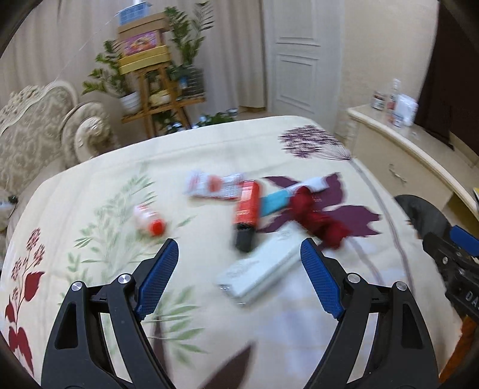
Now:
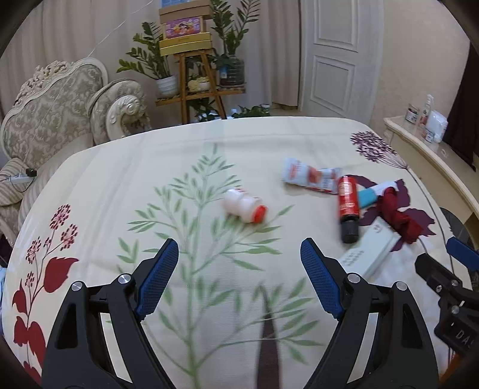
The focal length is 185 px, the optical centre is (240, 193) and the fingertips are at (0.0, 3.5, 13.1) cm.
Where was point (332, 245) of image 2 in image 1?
[225, 255]
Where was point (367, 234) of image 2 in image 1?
[268, 242]
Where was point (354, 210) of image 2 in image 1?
[248, 217]
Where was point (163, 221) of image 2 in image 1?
[97, 237]
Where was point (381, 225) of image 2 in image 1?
[292, 230]
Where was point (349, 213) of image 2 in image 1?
[240, 222]
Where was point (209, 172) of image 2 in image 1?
[134, 191]
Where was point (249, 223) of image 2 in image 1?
[153, 236]
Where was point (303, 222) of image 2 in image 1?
[202, 232]
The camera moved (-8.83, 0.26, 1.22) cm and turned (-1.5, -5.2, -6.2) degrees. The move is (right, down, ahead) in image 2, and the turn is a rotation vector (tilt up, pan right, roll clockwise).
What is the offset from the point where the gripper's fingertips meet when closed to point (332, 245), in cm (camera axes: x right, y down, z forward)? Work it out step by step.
Same point in image 1: (225, 255)
Lens distortion: too large to triangulate
Depth by eye ≈ 14.9 cm
Right of the camera ≈ 8.4 cm
Down from the camera ≈ 4.8 cm
Offset = (right, down, depth) − fingertips = (8.4, 4.8, 14.9) − (0.0, 3.5, 13.1) = (8.4, 1.3, 1.8) cm
Would the fingertips close on that exact spot? no
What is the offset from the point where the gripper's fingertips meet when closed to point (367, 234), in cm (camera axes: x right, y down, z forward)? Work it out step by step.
Same point in image 1: (268, 242)
Lens distortion: too large to triangulate
Depth by eye ≈ 14.5 cm
Right of the camera ≈ 12.3 cm
Down from the camera ≈ 4.0 cm
Offset = (right, down, depth) − fingertips = (12.3, 4.0, 14.5) − (0.0, 3.5, 13.1) = (12.3, 0.5, 1.4) cm
Would the fingertips close on that exact spot? no
